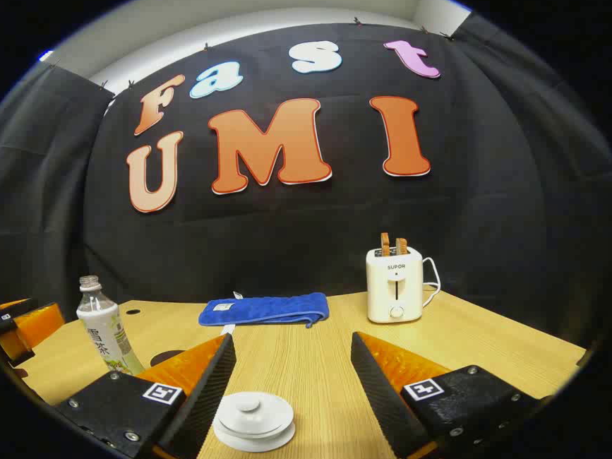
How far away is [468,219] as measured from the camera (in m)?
0.61

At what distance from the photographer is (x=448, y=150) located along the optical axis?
600mm

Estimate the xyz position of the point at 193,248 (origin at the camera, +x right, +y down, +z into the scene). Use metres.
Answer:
(-0.381, 0.073, 0.696)

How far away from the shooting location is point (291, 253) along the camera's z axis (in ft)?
2.26

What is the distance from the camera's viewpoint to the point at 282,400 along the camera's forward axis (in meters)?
0.21

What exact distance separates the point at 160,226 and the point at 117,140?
0.56m

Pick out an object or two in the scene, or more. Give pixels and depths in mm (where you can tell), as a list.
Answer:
- white toaster [396, 286]: 432 mm
- bottle [106, 330]: 148 mm
- table [469, 338]
- coaster [166, 356]
- folded blue towel [264, 308]: 546 mm

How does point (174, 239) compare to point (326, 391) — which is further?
point (174, 239)

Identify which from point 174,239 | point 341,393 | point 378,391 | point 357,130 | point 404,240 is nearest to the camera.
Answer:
point 378,391

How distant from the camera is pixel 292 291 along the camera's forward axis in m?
0.70

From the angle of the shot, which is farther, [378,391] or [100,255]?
[100,255]

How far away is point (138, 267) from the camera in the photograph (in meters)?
0.70

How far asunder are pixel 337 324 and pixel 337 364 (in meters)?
0.17

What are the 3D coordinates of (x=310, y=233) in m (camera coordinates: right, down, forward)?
(0.015, 0.013, 0.680)

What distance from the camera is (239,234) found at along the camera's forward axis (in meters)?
0.69

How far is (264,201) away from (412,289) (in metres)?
0.49

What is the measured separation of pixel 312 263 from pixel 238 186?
0.35 meters

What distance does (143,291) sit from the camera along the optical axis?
2.340ft
